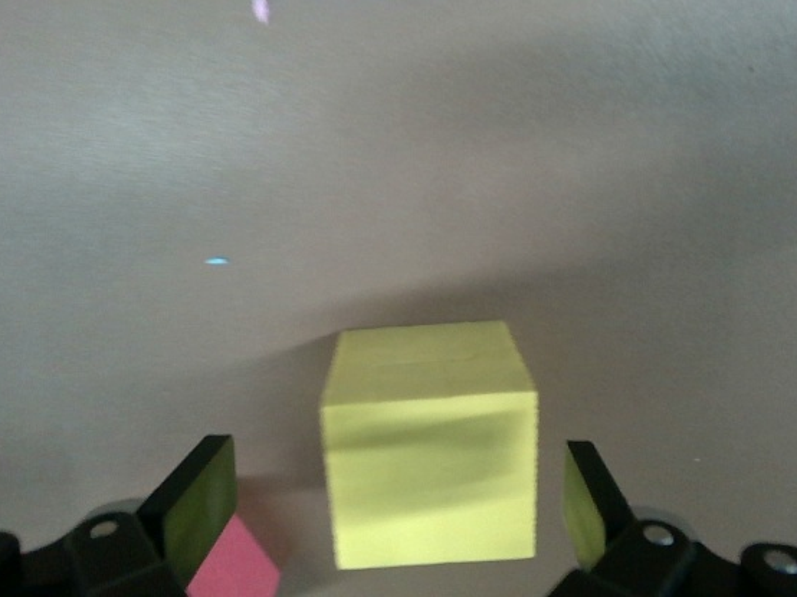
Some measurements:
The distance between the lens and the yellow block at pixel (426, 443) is 0.17 meters.
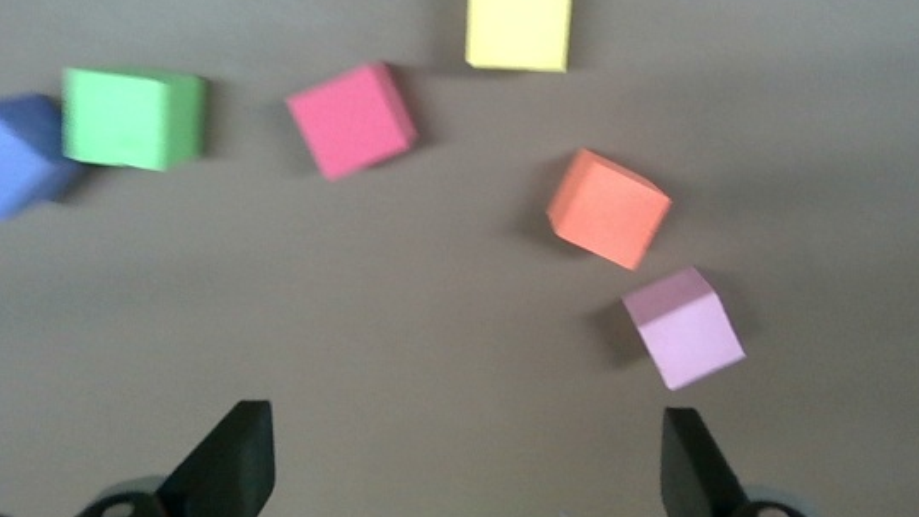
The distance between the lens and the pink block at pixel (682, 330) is 0.49 meters.
